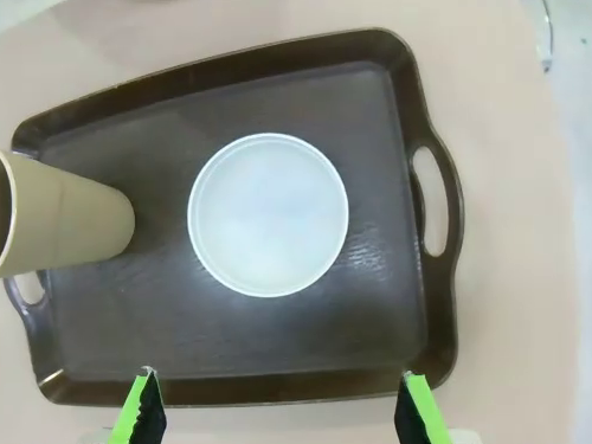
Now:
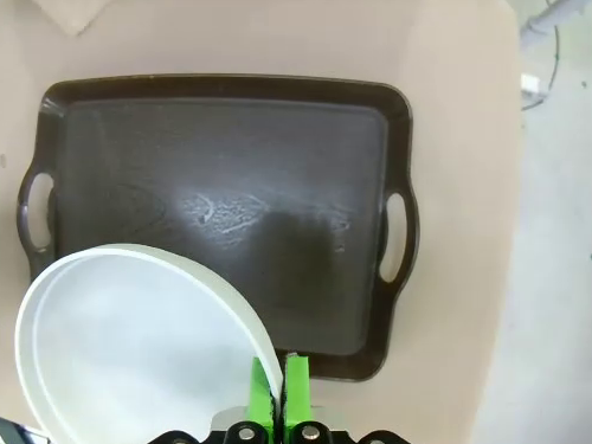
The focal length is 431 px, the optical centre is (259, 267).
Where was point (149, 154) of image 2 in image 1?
[130, 173]
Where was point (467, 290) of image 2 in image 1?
[534, 247]
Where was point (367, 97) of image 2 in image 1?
[359, 48]
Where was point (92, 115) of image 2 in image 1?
[65, 146]
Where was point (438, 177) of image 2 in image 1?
[465, 118]
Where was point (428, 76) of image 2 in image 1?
[420, 12]
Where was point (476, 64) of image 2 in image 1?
out of view
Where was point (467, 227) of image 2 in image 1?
[514, 170]
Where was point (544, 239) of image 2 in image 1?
[586, 211]
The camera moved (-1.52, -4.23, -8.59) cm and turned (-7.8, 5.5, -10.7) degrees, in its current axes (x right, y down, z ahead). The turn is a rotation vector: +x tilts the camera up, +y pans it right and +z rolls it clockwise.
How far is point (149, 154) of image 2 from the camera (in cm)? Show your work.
In image 1: (130, 173)
Lens distortion: small
Corrected for the turn = (130, 173) rotated by (7.8, -5.5, 10.7) degrees = (104, 77)
Disparity in y = 77 − 154 = -77 px
Pixels from centre = 77 − 267 = -190 px
Depth = (focal length × move down − pixels from centre × move ahead) ÷ disparity = (431 × (-4.23) − (-190) × (-8.59)) ÷ (-77) = (-1823.13 − 1632.1) ÷ (-77) = -3455.23 ÷ (-77) = 44.9 cm
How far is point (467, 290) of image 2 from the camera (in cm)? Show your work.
In image 1: (534, 247)
Lens distortion: too large to triangulate
Depth ≈ 39.5 cm
